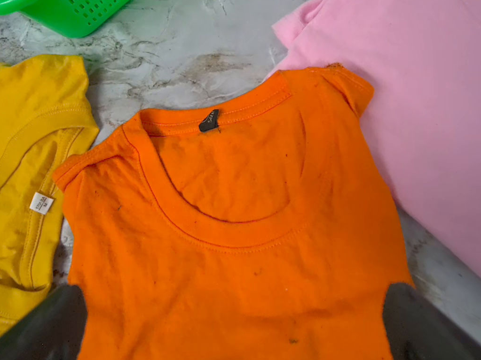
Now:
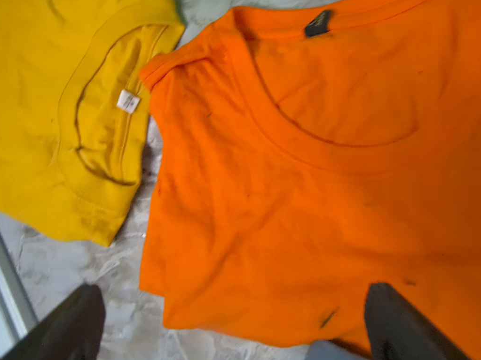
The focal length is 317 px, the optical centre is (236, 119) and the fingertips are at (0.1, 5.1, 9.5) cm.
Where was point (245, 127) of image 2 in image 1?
[152, 216]
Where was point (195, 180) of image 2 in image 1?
[104, 274]
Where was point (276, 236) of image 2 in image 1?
[182, 318]
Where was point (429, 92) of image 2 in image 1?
[294, 171]
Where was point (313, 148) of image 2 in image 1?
[211, 228]
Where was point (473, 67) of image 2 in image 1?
[318, 150]
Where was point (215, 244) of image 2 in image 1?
[123, 338]
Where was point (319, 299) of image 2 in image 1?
out of view
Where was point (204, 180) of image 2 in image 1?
[114, 273]
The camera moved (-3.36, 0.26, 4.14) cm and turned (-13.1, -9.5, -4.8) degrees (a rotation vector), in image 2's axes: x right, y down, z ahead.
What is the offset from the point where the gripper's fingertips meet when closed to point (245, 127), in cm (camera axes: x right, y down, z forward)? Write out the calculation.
Match in image 1: (152, 216)
Lens distortion: small
With the camera's turn undone = (152, 216) rotated by (13.1, 9.5, 4.8) degrees = (204, 134)
Parallax in x = 204 - 245 = -41 px
Pixels from centre = 204 - 236 = -32 px
Depth = (focal length * move right - pixels from centre * move ahead) / parallax = (317 * (-3.36) - (-32) * 4.14) / (-41) = (-1065.12 - (-132.48)) / (-41) = -932.64 / (-41) = 22.7 cm
Right of the camera = (x - centre x) * depth / focal length = (245 - 236) * 22.7 / 317 = 0.6 cm
Down from the camera = (y - centre y) * depth / focal length = (127 - 119) * 22.7 / 317 = 0.6 cm
From the fingertips = (right, down, depth) - fingertips = (0.6, 0.6, 22.7) - (0.1, 5.1, 9.5) = (0.5, -4.5, 13.2) cm
Between the fingers? no
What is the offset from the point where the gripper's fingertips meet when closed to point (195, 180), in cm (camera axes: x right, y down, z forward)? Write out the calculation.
Match in image 1: (104, 274)
Lens distortion: small
With the camera's turn undone = (104, 274) rotated by (13.1, 9.5, 4.8) degrees = (161, 179)
Parallax in x = 161 - 195 = -34 px
Pixels from centre = 161 - 236 = -75 px
Depth = (focal length * move right - pixels from centre * move ahead) / parallax = (317 * (-3.36) - (-75) * 4.14) / (-34) = (-1065.12 - (-310.5)) / (-34) = -754.62 / (-34) = 22.2 cm
Right of the camera ≈ -2.9 cm
Down from the camera ≈ 4.0 cm
From the fingertips = (right, down, depth) - fingertips = (-2.9, 4.0, 22.2) - (0.1, 5.1, 9.5) = (-3.0, -1.1, 12.7) cm
Between the fingers? no
